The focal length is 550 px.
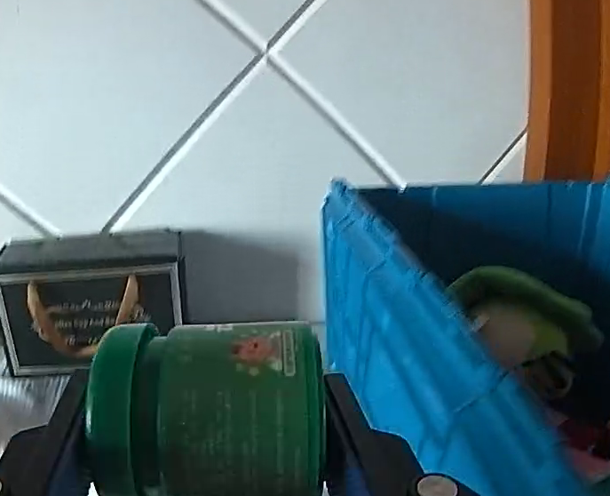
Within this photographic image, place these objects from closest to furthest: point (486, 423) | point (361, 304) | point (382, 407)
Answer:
point (486, 423) < point (382, 407) < point (361, 304)

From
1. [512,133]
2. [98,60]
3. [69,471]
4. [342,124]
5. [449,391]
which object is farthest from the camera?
[512,133]

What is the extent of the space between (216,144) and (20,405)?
46.3 centimetres

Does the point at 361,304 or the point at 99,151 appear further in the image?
the point at 99,151

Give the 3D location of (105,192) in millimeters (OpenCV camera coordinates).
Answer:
(-292, -82, 762)

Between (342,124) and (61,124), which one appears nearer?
(61,124)

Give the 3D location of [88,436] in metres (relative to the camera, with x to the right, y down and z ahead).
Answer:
(-0.039, 0.035, 0.090)

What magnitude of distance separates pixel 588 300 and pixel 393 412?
0.451m

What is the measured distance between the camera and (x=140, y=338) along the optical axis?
9.9 centimetres

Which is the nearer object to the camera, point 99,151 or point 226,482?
point 226,482

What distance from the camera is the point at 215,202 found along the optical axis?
808 millimetres

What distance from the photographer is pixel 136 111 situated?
2.405 feet

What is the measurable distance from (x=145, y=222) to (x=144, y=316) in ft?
0.518

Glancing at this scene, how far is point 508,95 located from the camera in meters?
0.862

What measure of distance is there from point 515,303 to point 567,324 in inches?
2.53

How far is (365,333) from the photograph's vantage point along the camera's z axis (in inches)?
16.42

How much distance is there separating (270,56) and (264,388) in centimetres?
72.3

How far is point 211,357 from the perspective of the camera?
9.8 cm

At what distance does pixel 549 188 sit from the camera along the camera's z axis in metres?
0.621

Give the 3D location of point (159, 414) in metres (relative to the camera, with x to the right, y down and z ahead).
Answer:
(-0.025, 0.030, 0.091)

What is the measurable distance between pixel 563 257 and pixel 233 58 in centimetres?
52.3

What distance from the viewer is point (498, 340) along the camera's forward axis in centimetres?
48.8

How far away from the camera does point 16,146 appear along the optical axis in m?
0.704
